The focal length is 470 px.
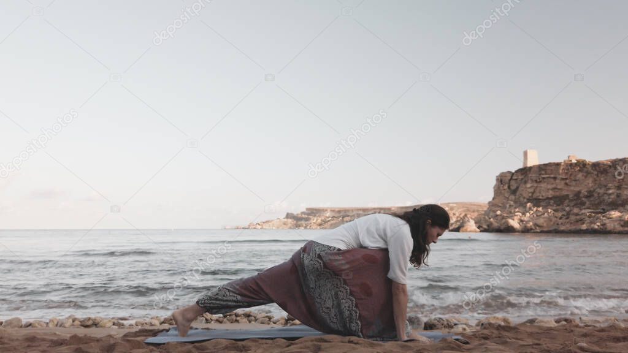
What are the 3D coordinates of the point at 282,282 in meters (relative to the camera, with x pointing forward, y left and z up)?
(3.75, 0.25, -0.85)

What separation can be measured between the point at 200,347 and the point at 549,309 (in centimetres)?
535

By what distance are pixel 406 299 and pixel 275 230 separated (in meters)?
49.1

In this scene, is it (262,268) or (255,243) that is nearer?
(262,268)

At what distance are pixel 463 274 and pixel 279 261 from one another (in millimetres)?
6863

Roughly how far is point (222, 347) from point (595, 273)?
10435 mm

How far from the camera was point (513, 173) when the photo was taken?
49.8 metres

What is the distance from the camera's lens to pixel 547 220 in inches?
1693

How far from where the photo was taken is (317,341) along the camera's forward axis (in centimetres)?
342

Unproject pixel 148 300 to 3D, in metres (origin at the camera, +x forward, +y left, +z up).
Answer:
(7.88, 2.79, -2.09)

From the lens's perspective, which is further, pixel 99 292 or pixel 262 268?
pixel 262 268

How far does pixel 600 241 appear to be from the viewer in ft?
86.6

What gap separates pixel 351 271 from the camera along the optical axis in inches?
141

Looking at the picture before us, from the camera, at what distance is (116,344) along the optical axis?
3.49 m

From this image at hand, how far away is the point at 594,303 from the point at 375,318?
512cm

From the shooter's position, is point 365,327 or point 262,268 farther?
point 262,268

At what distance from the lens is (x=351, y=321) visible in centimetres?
364

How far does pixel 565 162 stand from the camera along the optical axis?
45469mm

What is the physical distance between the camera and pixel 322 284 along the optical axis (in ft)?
12.0

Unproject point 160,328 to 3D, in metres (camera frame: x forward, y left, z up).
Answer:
(4.61, 1.51, -1.50)

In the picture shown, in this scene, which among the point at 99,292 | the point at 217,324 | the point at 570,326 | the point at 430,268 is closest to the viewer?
the point at 570,326

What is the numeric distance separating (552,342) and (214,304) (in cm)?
262

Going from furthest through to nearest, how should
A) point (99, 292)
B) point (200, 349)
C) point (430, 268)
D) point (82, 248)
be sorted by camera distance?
point (82, 248)
point (430, 268)
point (99, 292)
point (200, 349)
